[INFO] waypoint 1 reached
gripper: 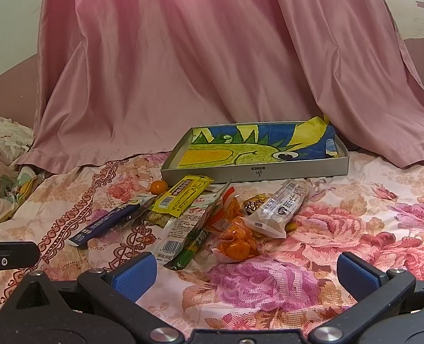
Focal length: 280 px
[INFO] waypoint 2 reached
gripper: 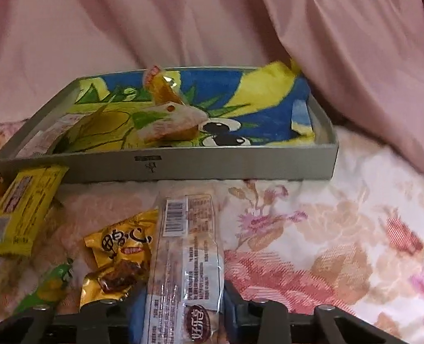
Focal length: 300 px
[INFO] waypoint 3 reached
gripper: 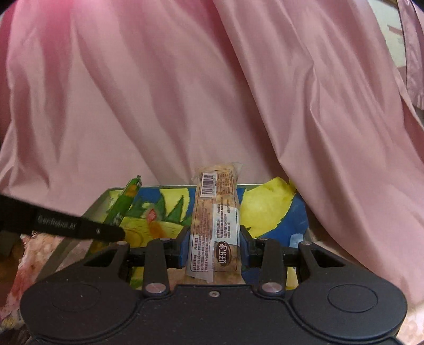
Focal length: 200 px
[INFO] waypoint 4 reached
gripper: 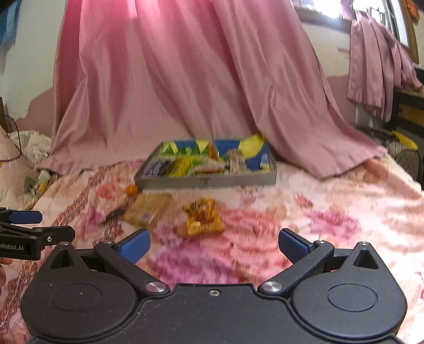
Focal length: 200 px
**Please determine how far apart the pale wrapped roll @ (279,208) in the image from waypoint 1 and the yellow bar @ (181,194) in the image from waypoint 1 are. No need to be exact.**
About 162 mm

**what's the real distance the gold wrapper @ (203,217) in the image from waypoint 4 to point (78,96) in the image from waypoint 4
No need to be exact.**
About 719 mm

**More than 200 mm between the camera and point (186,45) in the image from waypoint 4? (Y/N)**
Y

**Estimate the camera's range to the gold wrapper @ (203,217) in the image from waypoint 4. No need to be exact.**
About 359 mm

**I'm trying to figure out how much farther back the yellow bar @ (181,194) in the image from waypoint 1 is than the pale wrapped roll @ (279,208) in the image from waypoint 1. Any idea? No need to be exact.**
About 93 mm

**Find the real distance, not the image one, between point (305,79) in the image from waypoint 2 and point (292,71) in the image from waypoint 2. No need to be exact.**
About 46 mm

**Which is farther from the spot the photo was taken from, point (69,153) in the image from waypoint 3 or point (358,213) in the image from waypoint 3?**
Point (69,153) in the image from waypoint 3

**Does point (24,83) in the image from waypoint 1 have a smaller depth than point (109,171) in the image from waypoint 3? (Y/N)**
N

